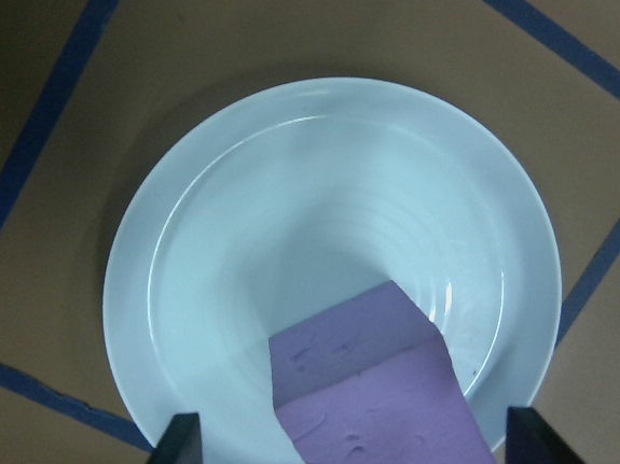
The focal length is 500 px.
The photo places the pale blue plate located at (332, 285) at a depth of twenty-one centimetres.
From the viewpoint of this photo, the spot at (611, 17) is twenty-one centimetres away.
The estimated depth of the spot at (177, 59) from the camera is twenty centimetres.
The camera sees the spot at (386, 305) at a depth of nineteen centimetres.
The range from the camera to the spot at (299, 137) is twenty centimetres.
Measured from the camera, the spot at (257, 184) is twenty centimetres away.
